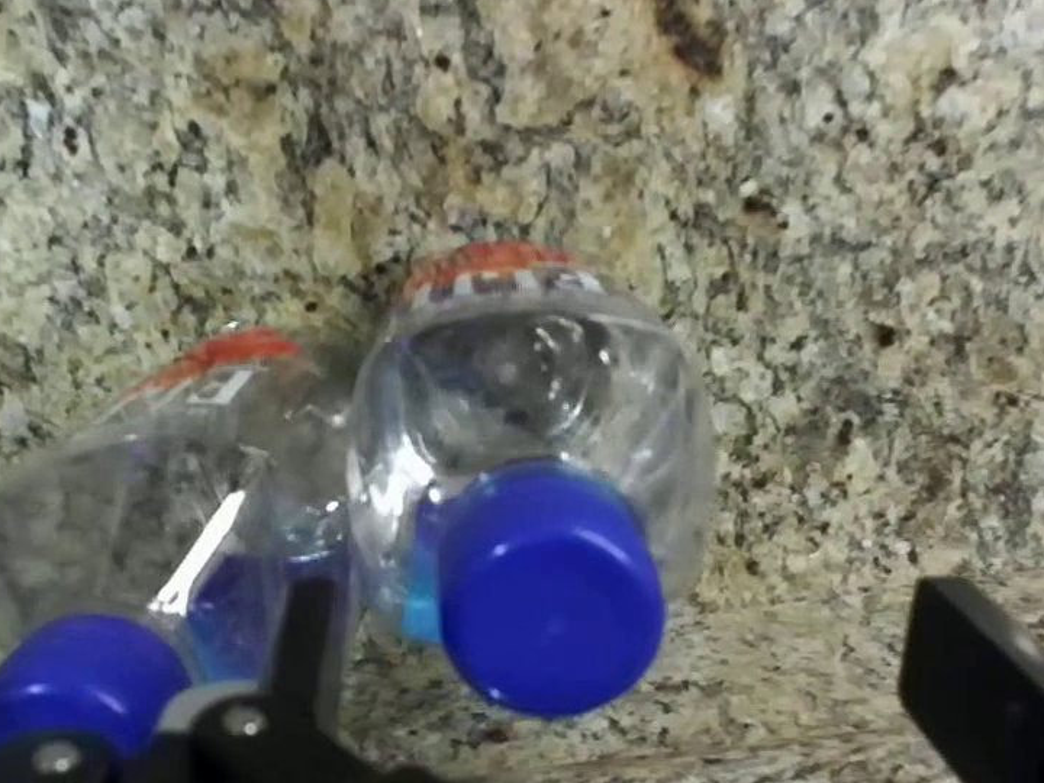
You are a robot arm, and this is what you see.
Scanning the photo from top to bottom, do you reach the blue cap at column 550, row 586 after the bottle at column 531, row 448?
Yes.
If this image loads line by line from the bottom up, which of the blue cap at column 550, row 586 or the bottle at column 531, row 448 appears on screen first?
The blue cap.
